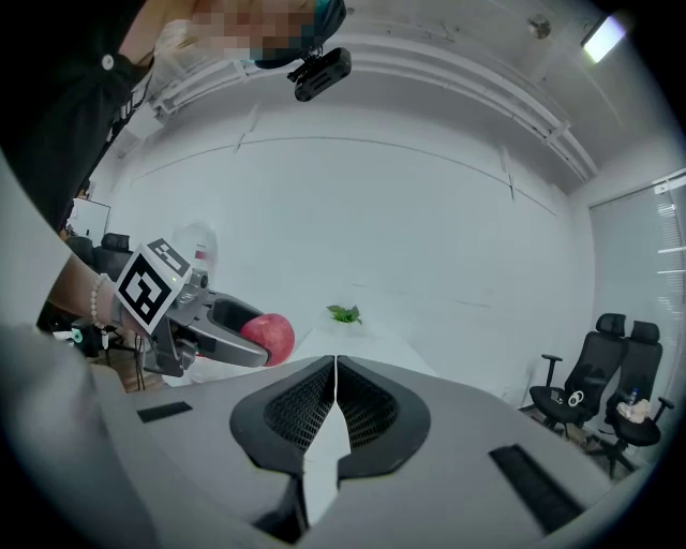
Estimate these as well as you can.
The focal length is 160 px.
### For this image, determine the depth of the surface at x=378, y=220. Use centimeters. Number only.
96.8

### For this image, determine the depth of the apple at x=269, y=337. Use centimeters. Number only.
18.1

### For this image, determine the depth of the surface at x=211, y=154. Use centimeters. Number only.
109.1

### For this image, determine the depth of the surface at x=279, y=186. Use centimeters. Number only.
101.6

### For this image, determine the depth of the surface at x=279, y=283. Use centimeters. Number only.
100.4

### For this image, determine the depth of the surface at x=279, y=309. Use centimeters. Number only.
100.2

